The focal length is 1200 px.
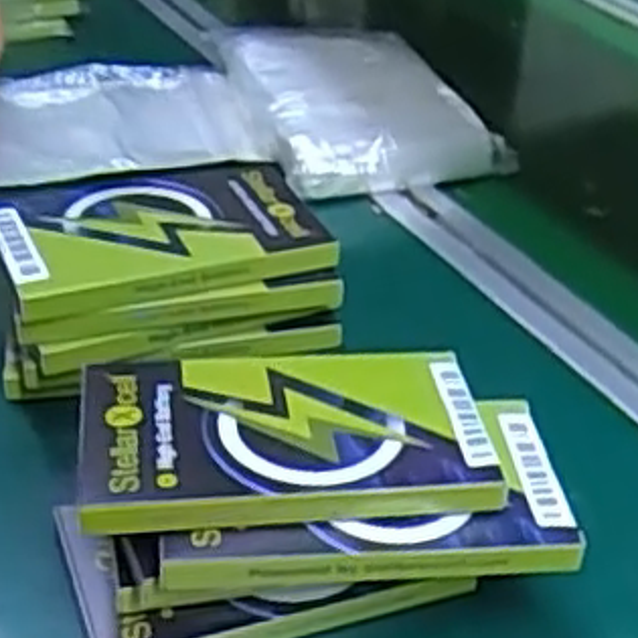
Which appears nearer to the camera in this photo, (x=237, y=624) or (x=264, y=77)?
(x=237, y=624)

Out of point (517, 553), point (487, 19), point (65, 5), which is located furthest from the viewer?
point (487, 19)

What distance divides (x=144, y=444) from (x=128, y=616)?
0.056m

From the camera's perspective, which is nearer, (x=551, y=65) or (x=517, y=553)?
(x=517, y=553)

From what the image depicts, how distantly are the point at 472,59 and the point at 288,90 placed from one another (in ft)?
1.460

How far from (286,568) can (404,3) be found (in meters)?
0.748

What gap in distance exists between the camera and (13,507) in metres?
0.469

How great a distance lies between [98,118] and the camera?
718 millimetres

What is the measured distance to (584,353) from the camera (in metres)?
0.549

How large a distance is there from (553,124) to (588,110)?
4.1 cm

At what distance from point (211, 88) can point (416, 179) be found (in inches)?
6.34

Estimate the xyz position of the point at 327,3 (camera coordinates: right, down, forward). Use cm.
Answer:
(0.7, -26.9, 101.6)

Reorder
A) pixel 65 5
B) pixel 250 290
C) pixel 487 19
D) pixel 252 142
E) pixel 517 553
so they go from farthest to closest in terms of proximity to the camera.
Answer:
1. pixel 487 19
2. pixel 65 5
3. pixel 252 142
4. pixel 250 290
5. pixel 517 553

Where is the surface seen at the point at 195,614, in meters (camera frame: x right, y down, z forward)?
(-0.040, 0.097, 0.397)

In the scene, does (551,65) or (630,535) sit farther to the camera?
(551,65)

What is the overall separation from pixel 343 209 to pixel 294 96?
7.9 cm

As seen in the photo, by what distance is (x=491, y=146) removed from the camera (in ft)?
2.241

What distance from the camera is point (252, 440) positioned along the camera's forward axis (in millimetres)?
390

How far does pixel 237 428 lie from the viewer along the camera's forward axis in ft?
1.294

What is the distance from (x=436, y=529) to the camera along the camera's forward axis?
386mm

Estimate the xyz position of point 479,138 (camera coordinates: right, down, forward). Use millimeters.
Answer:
(91, -103, 679)

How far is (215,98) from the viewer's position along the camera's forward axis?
0.737 meters

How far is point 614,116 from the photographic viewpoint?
45.59 inches
